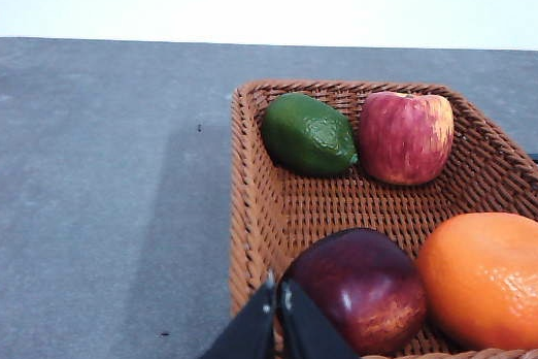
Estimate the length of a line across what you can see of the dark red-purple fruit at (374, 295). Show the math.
Actual size ≈ 5.8 cm
Edge pixels: (322, 239), (411, 336)
Apparent size = sqrt((411 - 322)^2 + (336 - 239)^2) = 132 px
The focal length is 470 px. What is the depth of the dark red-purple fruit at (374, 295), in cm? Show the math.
Depth = focal length * actual size / apparent size = 470 * 5.8 / 132 = 20.7 cm
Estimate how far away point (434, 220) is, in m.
0.341
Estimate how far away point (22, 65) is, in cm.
58.5
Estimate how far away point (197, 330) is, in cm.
25.9
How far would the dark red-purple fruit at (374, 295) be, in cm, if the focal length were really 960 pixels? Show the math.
Depth = focal length * actual size / apparent size = 960 * 5.8 / 132 = 42.2 cm
